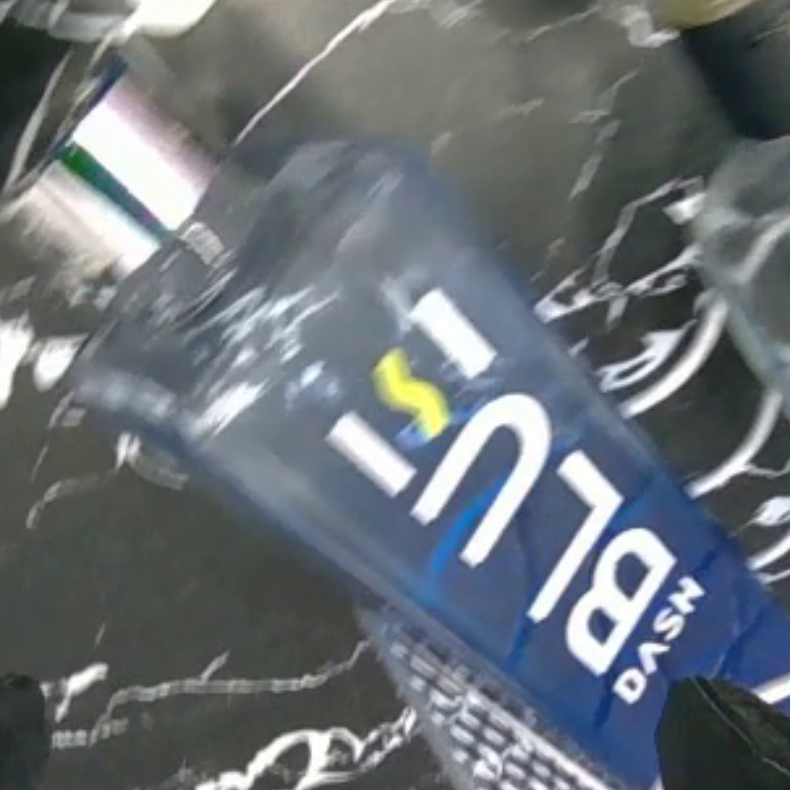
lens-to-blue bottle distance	0.177 m
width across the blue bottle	0.056 m
